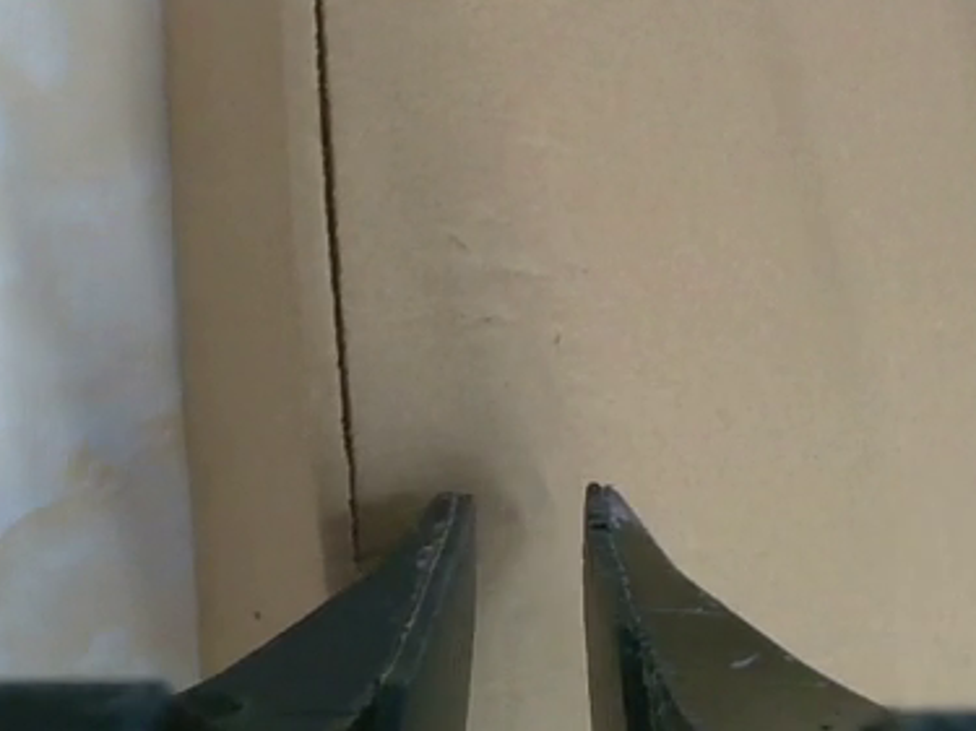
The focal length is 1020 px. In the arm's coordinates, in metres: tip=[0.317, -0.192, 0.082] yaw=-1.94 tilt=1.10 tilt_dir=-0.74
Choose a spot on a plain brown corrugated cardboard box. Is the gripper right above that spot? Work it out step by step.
Plain brown corrugated cardboard box: at (722, 89)
Going straight down, the gripper lands at: (492, 514)
Gap right in the image ≈ 0.050 m
Gap up in the image ≈ 0.078 m
Image right, in the arm's axes = (cos(yaw), sin(yaw)) = (cos(-1.94), sin(-1.94)) = (-0.361, -0.933)
Image up, in the arm's axes = (-sin(yaw), cos(yaw)) = (0.933, -0.361)
Move = gap right × image right + gap up × image up = 0.050 × (-0.361, -0.933) + 0.078 × (0.933, -0.361) = (0.055, -0.075) m
Target = tip + move = (0.317, -0.192) + (0.055, -0.075) = (0.372, -0.267) m
Length of the move = √(0.055² + (-0.075)²) = 0.093 m
Lined up (within 0.02 m)? 0.093 ≥ 0.02, so no
